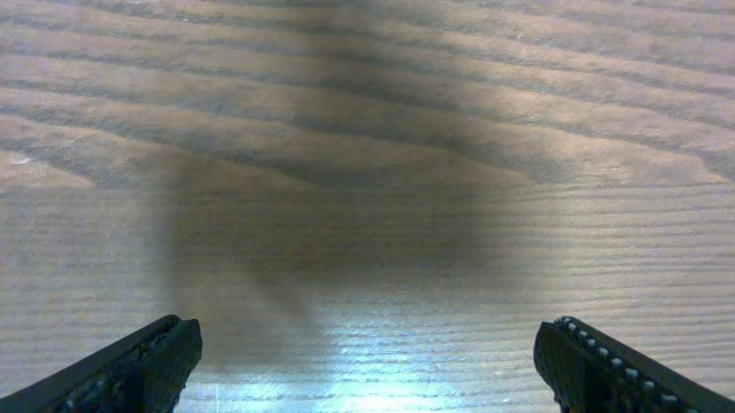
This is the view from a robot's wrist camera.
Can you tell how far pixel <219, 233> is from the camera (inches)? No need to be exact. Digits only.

5

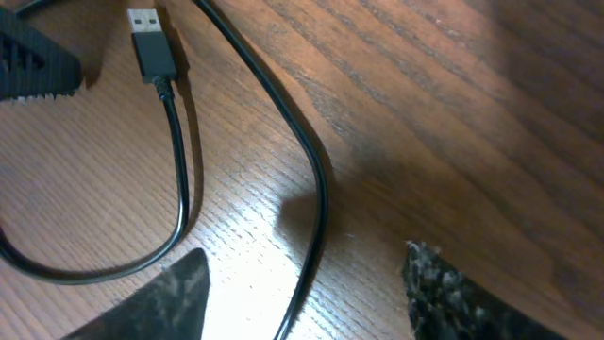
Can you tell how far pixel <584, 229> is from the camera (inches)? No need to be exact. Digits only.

4

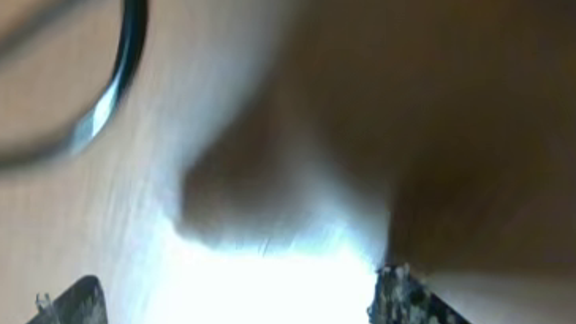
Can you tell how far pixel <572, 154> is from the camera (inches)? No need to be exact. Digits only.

4

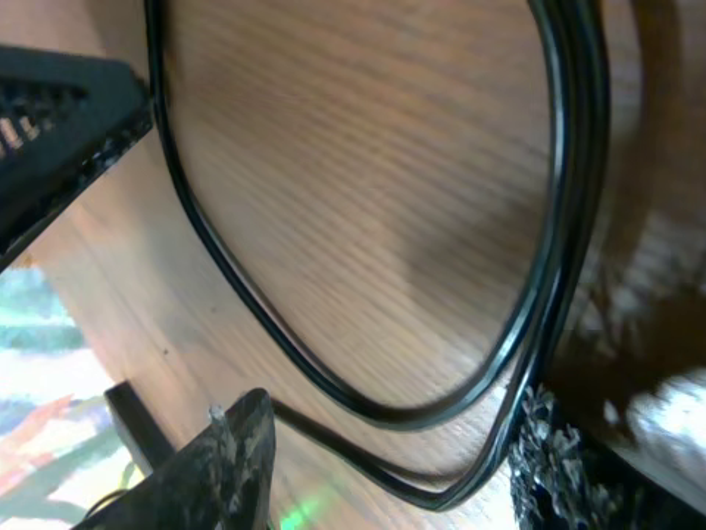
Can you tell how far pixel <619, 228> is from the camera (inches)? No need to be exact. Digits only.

3

